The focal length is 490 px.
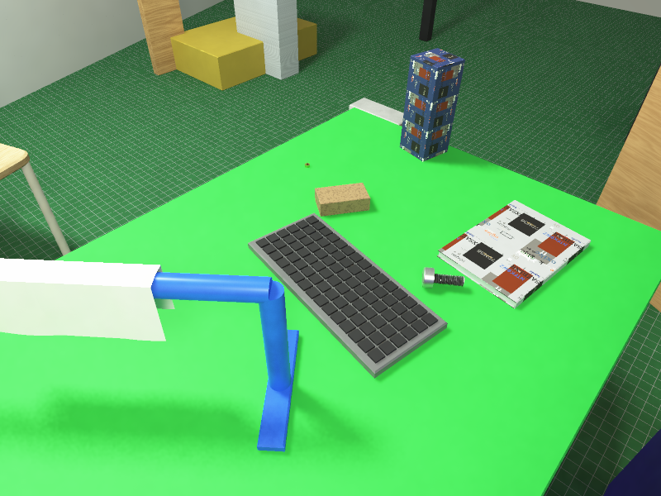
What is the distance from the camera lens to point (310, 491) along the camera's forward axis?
0.499 meters

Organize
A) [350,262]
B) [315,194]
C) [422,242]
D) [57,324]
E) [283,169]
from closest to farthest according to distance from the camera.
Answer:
1. [57,324]
2. [350,262]
3. [422,242]
4. [315,194]
5. [283,169]

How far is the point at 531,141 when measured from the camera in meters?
2.490

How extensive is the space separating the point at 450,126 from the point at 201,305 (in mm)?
596

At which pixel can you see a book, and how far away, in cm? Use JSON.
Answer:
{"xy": [513, 252], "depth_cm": 75.6}

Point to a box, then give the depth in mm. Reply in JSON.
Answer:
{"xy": [342, 199], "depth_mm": 829}

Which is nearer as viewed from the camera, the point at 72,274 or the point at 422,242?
the point at 72,274

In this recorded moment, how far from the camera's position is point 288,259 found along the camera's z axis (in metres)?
0.735

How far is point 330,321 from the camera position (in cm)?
64.8

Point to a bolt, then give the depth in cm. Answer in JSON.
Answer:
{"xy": [439, 279], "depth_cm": 70.2}

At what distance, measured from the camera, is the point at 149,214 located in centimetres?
83.7

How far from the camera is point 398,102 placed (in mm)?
2807

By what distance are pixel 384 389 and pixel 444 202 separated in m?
0.404

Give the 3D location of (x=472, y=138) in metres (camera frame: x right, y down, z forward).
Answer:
(0.730, -0.564, 2.509)

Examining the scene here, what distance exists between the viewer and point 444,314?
0.677 m

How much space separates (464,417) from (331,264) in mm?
284

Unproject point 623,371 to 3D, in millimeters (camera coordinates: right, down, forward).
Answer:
(881, 371, 1464)

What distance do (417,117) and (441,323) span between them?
1.493ft

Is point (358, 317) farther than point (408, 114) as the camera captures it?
No

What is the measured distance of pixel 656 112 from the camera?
148.4 cm
